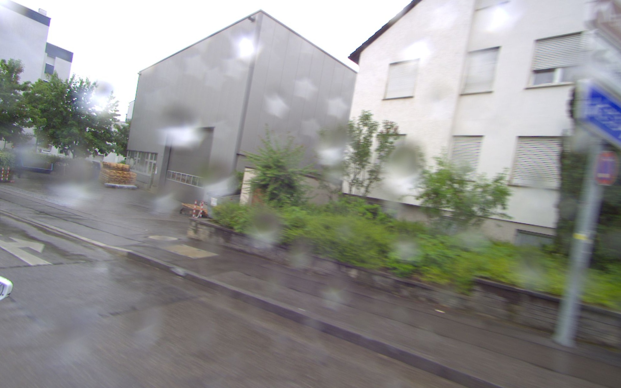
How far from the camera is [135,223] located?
10198mm

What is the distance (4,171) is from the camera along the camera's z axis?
18.6 meters

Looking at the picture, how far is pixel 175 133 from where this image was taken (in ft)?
82.3

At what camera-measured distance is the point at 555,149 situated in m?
8.75

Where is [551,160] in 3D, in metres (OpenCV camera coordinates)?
(6.59, -1.13, 8.77)

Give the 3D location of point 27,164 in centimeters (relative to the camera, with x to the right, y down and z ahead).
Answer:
(-2474, -319, 2772)

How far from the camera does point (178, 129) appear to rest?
2436cm

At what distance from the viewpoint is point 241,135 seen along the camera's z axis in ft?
56.3

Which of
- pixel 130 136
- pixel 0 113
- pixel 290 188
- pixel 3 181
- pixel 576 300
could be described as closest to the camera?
pixel 576 300

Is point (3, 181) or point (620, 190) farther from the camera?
point (3, 181)

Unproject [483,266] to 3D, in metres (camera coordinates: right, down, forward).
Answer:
(2.80, 1.01, 5.23)

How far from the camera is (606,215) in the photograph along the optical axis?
19.6 ft

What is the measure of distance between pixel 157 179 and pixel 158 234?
62.0 feet

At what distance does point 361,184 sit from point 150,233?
658cm

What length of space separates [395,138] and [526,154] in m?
3.83

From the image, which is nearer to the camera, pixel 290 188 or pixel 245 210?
pixel 245 210

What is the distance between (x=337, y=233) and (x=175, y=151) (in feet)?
71.3

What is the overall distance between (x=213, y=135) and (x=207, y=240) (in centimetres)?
1256

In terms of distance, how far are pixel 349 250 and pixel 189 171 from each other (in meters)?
19.1

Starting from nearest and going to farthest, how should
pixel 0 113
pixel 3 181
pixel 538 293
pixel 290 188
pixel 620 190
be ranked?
pixel 538 293 < pixel 620 190 < pixel 290 188 < pixel 3 181 < pixel 0 113

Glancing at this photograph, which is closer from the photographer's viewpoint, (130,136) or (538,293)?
(538,293)

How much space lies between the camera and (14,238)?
6626 millimetres

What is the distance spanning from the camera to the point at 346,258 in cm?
614
